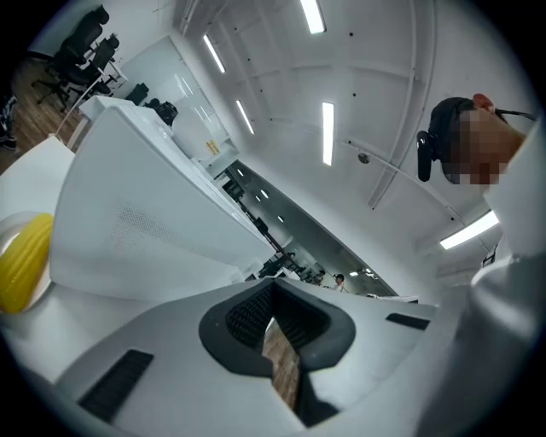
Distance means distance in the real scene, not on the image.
Report the point-to-point distance between the spot at pixel (325, 150) and the spot at pixel (276, 169).
Straight line: 2.48 m.

If you measured straight from the spot at pixel (371, 165) to the spot at pixel (311, 133) with a ruler, what would you get?
I'd say 1.80 m.

Which is nearer in depth, the spot at pixel (356, 212) or the spot at pixel (276, 169)?
That's the spot at pixel (356, 212).

How far from the camera would you say the spot at pixel (275, 105) is?
Approximately 3.40 m.

Give the depth of the spot at pixel (371, 165) relative to the camera.
The spot at pixel (371, 165) sits about 2.31 m away.

Report the depth value at the spot at pixel (311, 133).
The camera is 3.14 m from the spot at pixel (311, 133).

How far off is the spot at pixel (275, 105) from the spot at pixel (356, 212)?
Just about 4.07 m.

